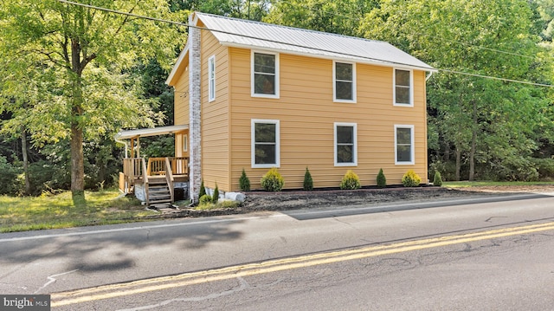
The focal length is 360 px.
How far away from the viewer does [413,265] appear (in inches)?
192

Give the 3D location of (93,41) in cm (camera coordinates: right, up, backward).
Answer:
(-786, 490, -1548)

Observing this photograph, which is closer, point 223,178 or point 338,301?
point 338,301

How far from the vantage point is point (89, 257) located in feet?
16.9

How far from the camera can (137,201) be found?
48.5 feet

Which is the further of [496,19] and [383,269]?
[496,19]

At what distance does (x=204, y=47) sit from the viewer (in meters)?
15.4

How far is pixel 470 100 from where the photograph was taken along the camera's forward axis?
69.6 ft

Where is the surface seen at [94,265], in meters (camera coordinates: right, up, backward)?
(-2.43, -1.46, -4.80)

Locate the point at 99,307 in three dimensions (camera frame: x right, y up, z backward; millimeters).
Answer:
(-1745, -1494, -3537)

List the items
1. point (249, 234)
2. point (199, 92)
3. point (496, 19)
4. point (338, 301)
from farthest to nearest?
1. point (496, 19)
2. point (199, 92)
3. point (249, 234)
4. point (338, 301)

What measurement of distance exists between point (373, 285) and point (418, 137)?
13.7m

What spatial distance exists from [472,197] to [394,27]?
52.6 ft

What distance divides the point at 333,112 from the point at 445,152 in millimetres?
15382

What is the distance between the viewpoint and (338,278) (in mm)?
4383

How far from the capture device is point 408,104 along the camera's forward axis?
16.4 m

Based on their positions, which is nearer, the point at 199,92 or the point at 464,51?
the point at 199,92

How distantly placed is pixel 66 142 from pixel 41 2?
11.0 metres

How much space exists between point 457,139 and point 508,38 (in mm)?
6351

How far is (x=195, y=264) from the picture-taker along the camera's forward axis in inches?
192

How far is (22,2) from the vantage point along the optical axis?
46.7ft

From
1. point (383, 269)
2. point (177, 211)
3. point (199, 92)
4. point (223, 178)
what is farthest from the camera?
point (199, 92)

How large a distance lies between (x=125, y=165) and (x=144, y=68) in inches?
451
